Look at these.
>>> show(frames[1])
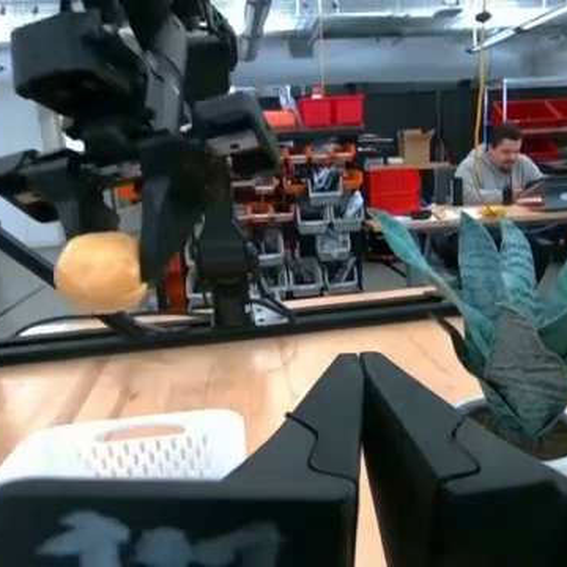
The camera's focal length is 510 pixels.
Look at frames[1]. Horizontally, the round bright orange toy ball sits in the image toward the left.
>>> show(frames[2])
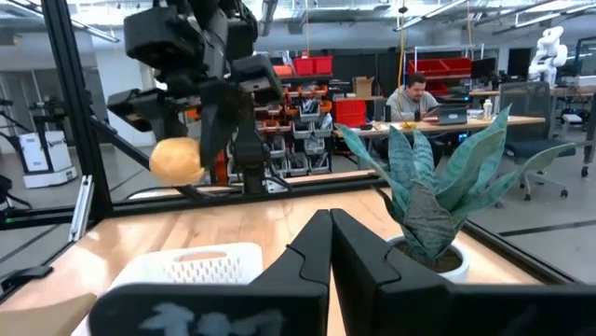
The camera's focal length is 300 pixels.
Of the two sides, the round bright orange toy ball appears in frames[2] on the left.
